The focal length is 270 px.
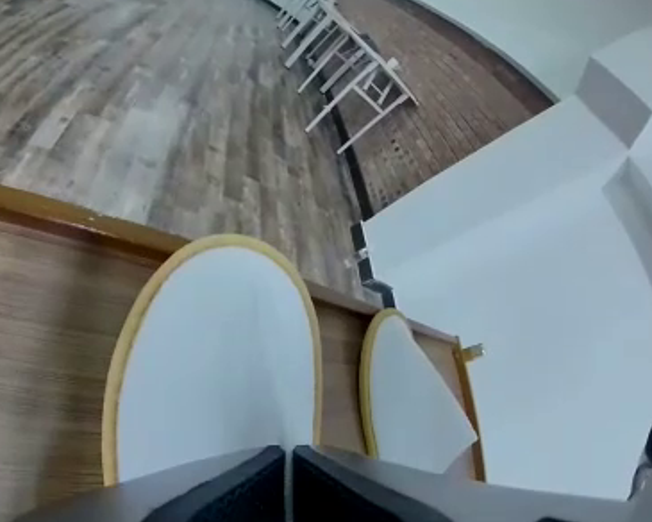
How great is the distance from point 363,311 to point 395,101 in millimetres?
2200

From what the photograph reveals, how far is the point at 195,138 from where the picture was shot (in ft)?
3.90

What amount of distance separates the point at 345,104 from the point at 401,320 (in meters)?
2.91

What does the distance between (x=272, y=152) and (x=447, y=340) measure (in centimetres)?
151.2

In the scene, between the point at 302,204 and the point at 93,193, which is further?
the point at 302,204

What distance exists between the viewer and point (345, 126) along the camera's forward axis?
8.396ft

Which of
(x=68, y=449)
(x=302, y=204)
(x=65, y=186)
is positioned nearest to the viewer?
(x=68, y=449)

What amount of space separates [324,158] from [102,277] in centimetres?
212.7

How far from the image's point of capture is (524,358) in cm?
106.8

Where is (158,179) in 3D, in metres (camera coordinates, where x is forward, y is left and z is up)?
(0.931, 0.631, 0.340)

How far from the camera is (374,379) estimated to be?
205mm

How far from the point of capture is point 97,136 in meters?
0.81

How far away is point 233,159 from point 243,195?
0.23m

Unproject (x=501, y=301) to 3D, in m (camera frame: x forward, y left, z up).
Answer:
(1.234, -0.856, -0.165)

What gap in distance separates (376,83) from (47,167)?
220.7 centimetres

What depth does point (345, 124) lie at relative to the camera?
2569 millimetres

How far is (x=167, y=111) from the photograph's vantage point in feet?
3.74

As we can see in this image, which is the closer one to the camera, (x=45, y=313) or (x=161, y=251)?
(x=45, y=313)

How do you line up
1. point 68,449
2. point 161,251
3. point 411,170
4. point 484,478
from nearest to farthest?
point 68,449 < point 161,251 < point 484,478 < point 411,170

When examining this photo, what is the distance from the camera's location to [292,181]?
1594 mm

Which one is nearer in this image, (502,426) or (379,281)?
(502,426)

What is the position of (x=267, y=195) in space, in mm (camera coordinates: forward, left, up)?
(1360, 290, 336)

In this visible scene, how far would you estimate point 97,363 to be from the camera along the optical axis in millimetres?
86
